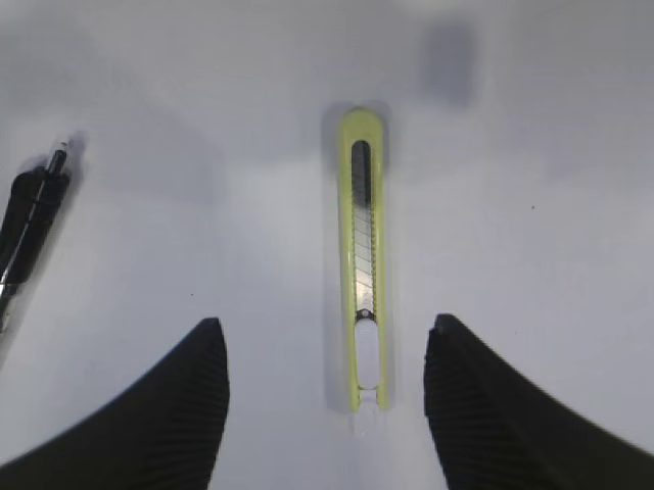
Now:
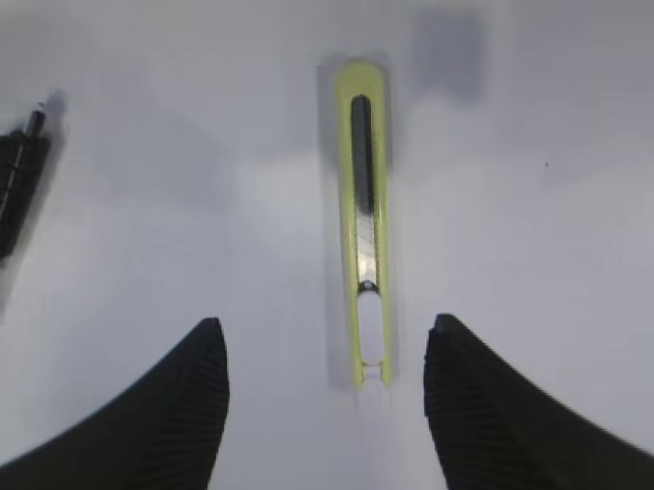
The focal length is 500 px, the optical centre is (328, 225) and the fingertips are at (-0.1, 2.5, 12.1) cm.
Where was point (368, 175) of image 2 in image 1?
[367, 211]
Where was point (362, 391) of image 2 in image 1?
[358, 414]
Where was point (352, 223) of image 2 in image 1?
[351, 255]
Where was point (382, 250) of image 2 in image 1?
[379, 280]
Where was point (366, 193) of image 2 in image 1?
[364, 228]
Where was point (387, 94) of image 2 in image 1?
[386, 138]
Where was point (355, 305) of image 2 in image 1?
[352, 331]
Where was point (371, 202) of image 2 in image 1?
[369, 236]
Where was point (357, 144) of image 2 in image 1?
[356, 182]
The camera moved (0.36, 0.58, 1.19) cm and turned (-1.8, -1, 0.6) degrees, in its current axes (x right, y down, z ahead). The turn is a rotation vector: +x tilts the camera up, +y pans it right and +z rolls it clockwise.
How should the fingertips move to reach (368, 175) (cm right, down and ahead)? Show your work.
Match in image 1: (367, 211)
Lens distortion: small
Without the rotation = (367, 211) rotated by (1.8, 1, -0.6) degrees = (376, 195)
Parallax in y = 195 - 175 = 20 px
Pixels from centre = 195 - 225 = -30 px
Depth = (focal length * move down - pixels from centre * move ahead) / parallax = (500 * 0.58 - (-30) * 1.19) / 20 = (290 - (-35.7)) / 20 = 325.7 / 20 = 16.3 cm
Right of the camera = (x - centre x) * depth / focal length = (368 - 328) * 16.3 / 500 = 1.3 cm
Down from the camera = (y - centre y) * depth / focal length = (175 - 225) * 16.3 / 500 = -1.6 cm
From the fingertips = (right, down, depth) - fingertips = (1.3, -1.6, 16.3) - (-0.1, 2.5, 12.1) = (1.4, -4.1, 4.2) cm
Between the fingers? no
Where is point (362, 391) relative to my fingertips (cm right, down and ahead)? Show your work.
Match in image 1: (358, 414)
Lens distortion: small
Without the rotation = (358, 414) rotated by (1.8, 1, -0.6) degrees = (368, 396)
Parallax in x = 368 - 362 = 6 px, too small to triangulate
Estimated depth ≈ 19.0 cm
Right of the camera = (x - centre x) * depth / focal length = (362 - 328) * 19.0 / 500 = 1.3 cm
Down from the camera = (y - centre y) * depth / focal length = (391 - 225) * 19.0 / 500 = 6.3 cm
From the fingertips = (right, down, depth) - fingertips = (1.3, 6.3, 19.0) - (-0.1, 2.5, 12.1) = (1.4, 3.8, 6.9) cm
Between the fingers? no
